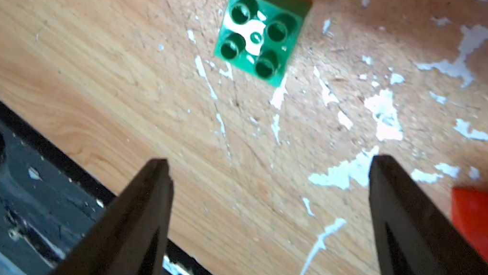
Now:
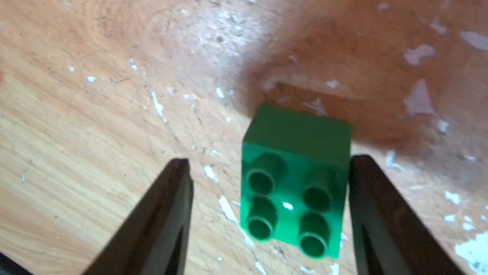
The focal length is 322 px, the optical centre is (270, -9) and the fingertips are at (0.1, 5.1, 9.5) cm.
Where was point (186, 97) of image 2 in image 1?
out of view
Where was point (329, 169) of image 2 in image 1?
[288, 16]
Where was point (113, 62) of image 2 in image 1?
out of view
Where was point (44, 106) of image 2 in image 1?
out of view
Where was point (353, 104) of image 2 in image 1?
out of view
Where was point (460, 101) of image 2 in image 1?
out of view
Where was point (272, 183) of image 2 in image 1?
[247, 16]
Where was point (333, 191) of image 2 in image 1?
[289, 30]
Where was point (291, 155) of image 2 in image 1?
[263, 1]
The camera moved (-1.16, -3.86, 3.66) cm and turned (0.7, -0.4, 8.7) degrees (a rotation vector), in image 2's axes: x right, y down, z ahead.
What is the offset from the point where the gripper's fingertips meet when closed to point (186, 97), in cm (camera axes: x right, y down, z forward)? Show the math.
Same point in image 1: out of view, so can't triangulate
Depth by eye ≈ 12.3 cm
Right of the camera ≈ -3.2 cm
Down from the camera ≈ 3.8 cm
From the fingertips = (right, down, depth) − fingertips = (-3.2, 3.8, 12.3) − (0.1, 5.1, 9.5) = (-3.3, -1.3, 2.8) cm
Between the fingers? no
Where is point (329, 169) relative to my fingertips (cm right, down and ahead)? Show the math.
Same point in image 1: (288, 16)
Lens distortion: small
Without the rotation = (288, 16) rotated by (-0.7, 0.4, -8.7) degrees = (294, 17)
Disparity in y = 17 − 169 = -152 px
Pixels from centre = 17 − (-9) = 26 px
Depth = (focal length × move down − pixels from centre × move ahead) / disparity = (322 × (-3.86) − 26 × 3.66) / (-152) = (-1242.92 − 95.16) / (-152) = -1338.08 / (-152) = 8.8 cm
Right of the camera ≈ 1.6 cm
Down from the camera ≈ 4.5 cm
From the fingertips = (right, down, depth) − fingertips = (1.6, 4.5, 8.8) − (0.1, 5.1, 9.5) = (1.5, -0.6, -0.7) cm
Between the fingers? yes
